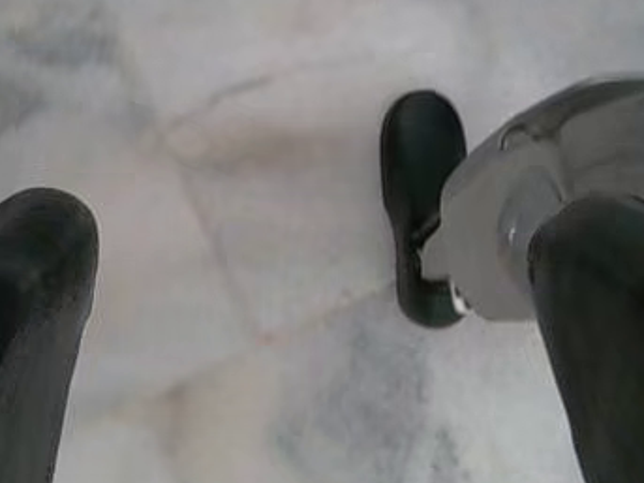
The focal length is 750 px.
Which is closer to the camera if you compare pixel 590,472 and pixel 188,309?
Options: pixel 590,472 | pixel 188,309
pixel 590,472
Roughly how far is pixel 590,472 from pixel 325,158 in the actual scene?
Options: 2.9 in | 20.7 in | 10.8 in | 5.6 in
20.7 in
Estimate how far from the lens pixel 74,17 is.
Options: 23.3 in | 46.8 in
23.3 in
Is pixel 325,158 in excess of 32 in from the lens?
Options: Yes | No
No
